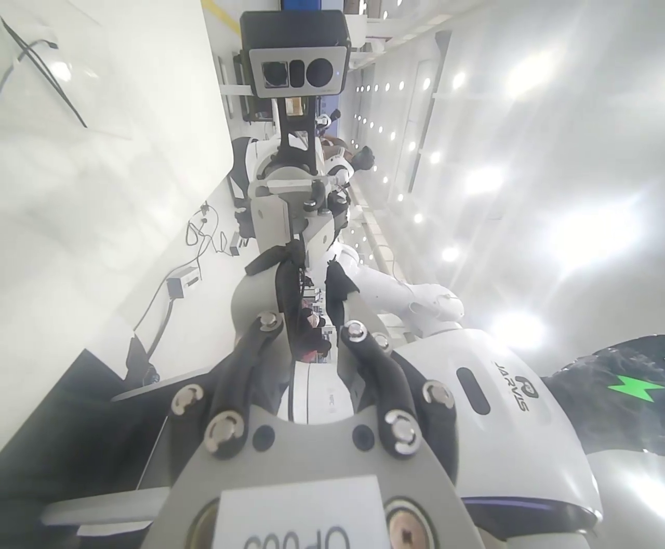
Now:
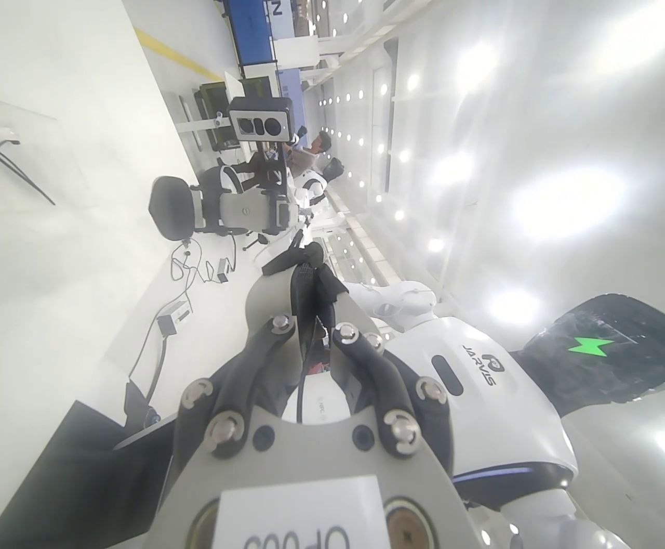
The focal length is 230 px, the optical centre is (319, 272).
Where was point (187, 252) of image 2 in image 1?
[204, 220]
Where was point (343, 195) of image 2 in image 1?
[364, 189]
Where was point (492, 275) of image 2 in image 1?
[503, 294]
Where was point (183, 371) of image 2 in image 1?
[184, 337]
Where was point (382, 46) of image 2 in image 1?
[433, 36]
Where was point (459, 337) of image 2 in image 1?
[490, 353]
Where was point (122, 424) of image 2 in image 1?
[123, 377]
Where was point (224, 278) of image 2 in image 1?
[236, 252]
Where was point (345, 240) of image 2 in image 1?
[358, 235]
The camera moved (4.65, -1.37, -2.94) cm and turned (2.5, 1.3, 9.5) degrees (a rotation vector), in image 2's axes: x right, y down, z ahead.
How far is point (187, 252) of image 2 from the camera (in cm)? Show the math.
Same point in image 1: (204, 220)
Lens distortion: small
With the camera's turn undone = (204, 220) rotated by (-2.5, -1.3, -9.5) degrees = (192, 250)
Disparity in x = 192 − 187 = 5 px, too small to triangulate
Depth ≈ 179.6 cm
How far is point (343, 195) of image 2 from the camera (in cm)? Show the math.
Same point in image 1: (364, 189)
Lens distortion: small
With the camera's turn undone = (364, 189) rotated by (-2.5, -1.3, -9.5) degrees = (345, 195)
Disparity in x = 345 − 343 = 2 px, too small to triangulate
Depth ≈ 681.3 cm
